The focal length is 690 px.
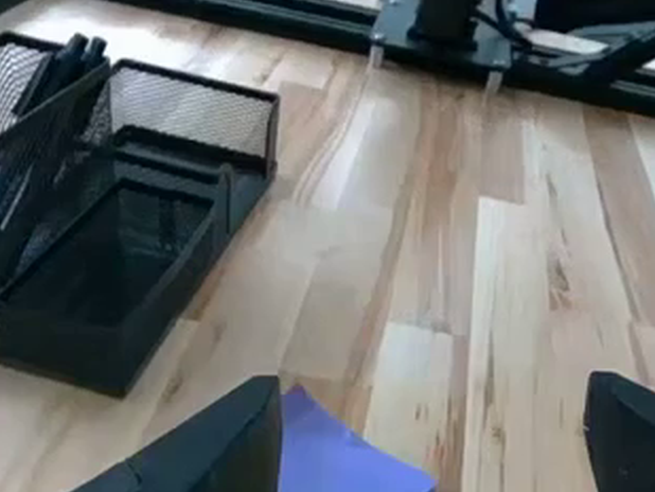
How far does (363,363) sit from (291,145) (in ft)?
0.686

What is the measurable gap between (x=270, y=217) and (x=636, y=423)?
1.139ft

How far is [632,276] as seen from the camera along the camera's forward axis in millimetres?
414

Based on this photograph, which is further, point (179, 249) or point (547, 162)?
point (547, 162)

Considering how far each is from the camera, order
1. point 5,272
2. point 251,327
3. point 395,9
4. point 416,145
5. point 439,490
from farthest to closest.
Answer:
point 395,9
point 416,145
point 251,327
point 5,272
point 439,490

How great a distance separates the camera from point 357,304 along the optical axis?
14.45 inches

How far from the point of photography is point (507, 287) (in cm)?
39.2

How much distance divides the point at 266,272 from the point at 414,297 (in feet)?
0.270

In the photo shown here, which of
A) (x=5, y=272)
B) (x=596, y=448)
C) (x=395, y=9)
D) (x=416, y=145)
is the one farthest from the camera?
(x=395, y=9)

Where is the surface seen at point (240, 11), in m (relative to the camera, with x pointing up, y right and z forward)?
(0.214, -0.078, 0.651)

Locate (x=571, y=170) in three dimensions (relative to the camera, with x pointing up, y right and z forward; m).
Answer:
(0.057, 0.186, 0.514)

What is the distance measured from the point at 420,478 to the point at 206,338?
0.405ft

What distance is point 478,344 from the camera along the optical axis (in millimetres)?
351

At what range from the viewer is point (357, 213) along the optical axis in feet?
1.430

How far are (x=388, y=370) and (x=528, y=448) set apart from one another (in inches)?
2.97

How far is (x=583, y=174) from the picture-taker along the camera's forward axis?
51.0 cm

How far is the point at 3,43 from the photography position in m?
0.334

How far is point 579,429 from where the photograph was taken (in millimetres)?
312

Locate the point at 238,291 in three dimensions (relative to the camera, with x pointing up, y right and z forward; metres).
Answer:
(-0.024, -0.046, 0.365)

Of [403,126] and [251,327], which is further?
[403,126]

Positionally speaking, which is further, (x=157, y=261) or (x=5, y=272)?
(x=157, y=261)

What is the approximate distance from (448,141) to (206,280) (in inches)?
9.61

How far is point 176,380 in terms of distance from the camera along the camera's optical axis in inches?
12.34
